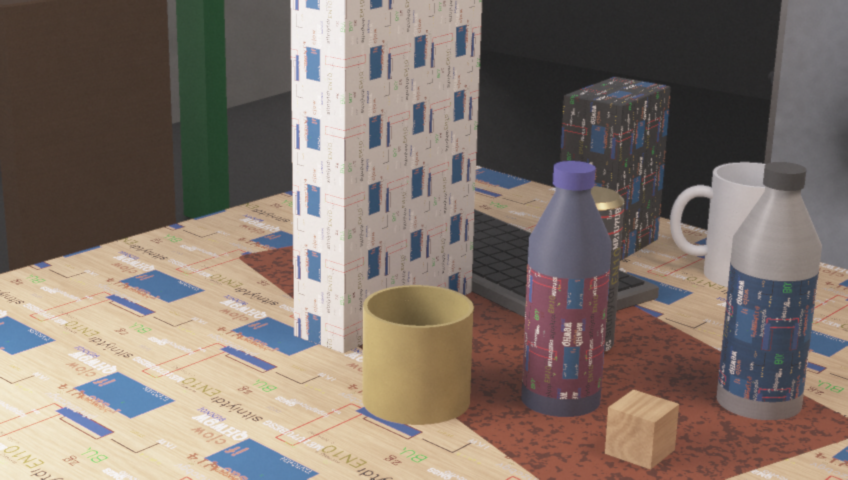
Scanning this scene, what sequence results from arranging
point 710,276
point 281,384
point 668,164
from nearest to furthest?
point 281,384
point 710,276
point 668,164

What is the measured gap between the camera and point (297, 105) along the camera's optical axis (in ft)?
3.711

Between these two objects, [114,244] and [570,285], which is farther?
[114,244]

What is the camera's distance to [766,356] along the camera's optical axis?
1.059 meters

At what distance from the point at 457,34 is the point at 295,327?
281mm

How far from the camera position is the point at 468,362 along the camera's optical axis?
106.8 centimetres

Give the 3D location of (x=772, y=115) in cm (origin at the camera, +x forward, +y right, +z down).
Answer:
(243.6, 59.5, -21.3)

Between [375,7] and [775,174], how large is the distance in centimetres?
32.8

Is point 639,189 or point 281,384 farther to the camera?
point 639,189

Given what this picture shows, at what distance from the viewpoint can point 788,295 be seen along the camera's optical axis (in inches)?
41.00

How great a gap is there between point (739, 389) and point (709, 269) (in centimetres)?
28.5

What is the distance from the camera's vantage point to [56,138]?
8.899 feet

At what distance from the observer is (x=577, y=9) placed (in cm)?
514.3

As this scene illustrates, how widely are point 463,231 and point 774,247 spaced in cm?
32.3

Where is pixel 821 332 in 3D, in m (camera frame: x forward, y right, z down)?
(1.236, 0.344, 0.080)

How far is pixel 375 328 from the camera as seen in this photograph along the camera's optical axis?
3.428 feet

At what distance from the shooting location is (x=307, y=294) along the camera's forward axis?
3.871ft
